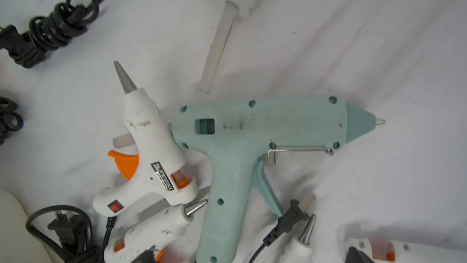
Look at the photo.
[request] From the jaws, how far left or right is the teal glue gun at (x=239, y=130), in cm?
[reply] Looks like 1.3 cm left.
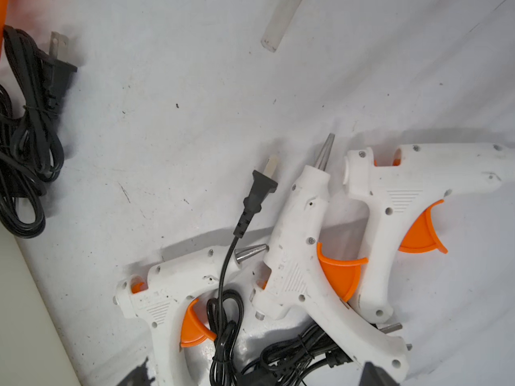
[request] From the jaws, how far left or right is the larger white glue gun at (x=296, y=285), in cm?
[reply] Looks like 2.4 cm right.
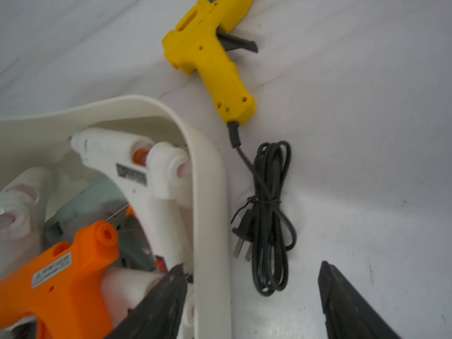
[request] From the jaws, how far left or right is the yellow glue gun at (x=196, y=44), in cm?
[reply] Looks like 5.4 cm left.
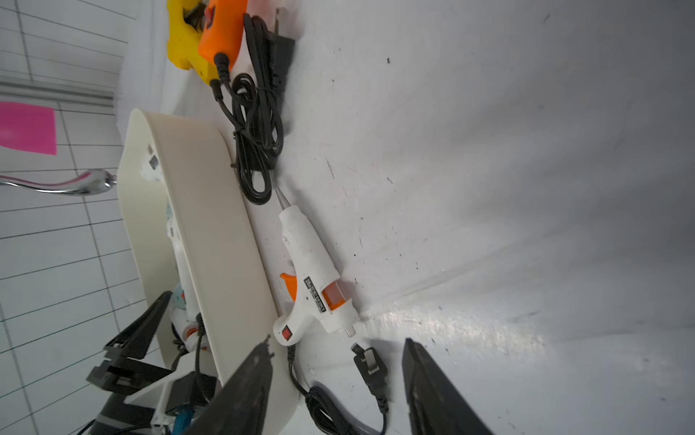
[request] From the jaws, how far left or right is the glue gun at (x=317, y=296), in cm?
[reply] Looks like 1.8 cm left.
